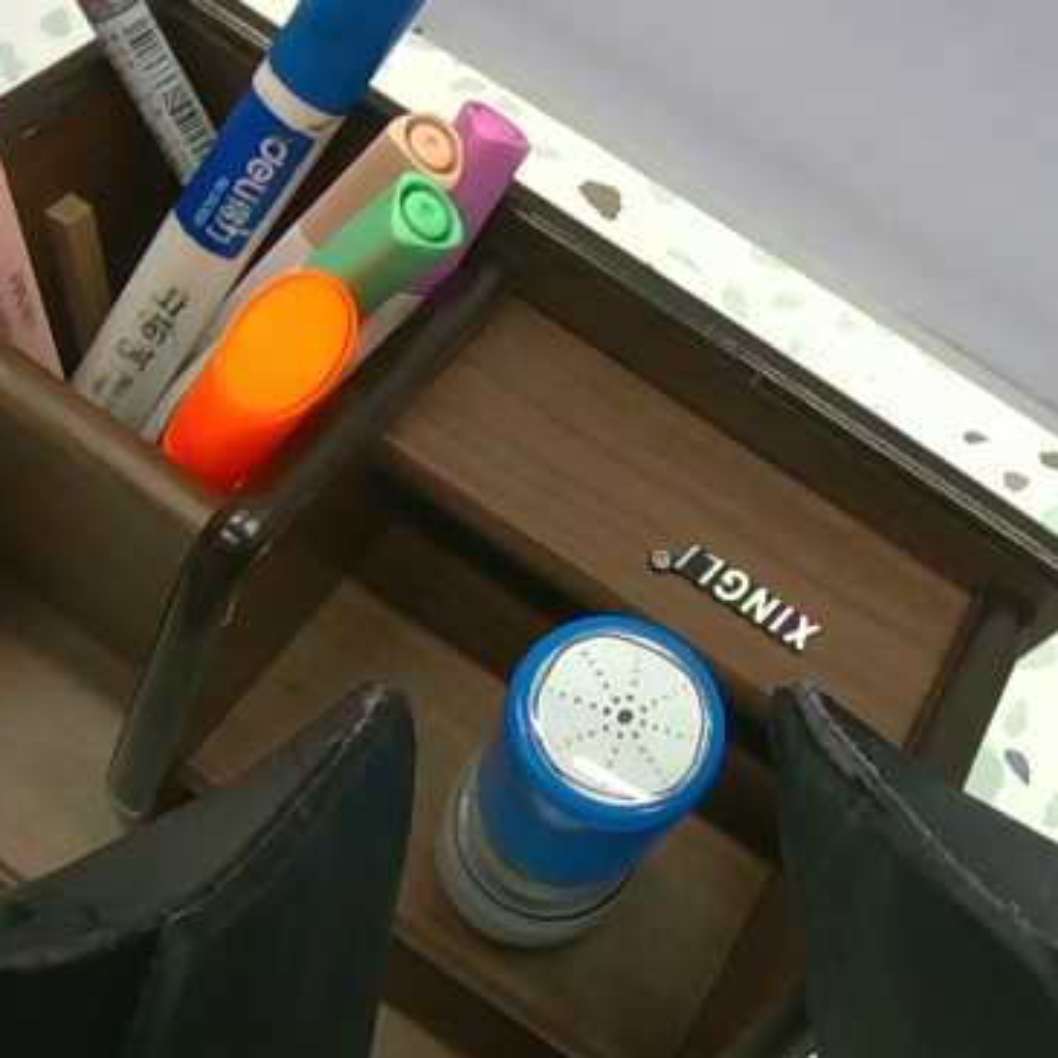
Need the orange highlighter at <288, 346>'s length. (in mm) 36 millimetres.
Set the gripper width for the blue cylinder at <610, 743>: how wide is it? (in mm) 26 millimetres.
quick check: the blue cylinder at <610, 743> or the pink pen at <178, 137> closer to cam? The blue cylinder.
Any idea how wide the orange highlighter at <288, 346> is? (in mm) 15 millimetres.
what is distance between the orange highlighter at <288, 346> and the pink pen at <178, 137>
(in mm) 66 millimetres.
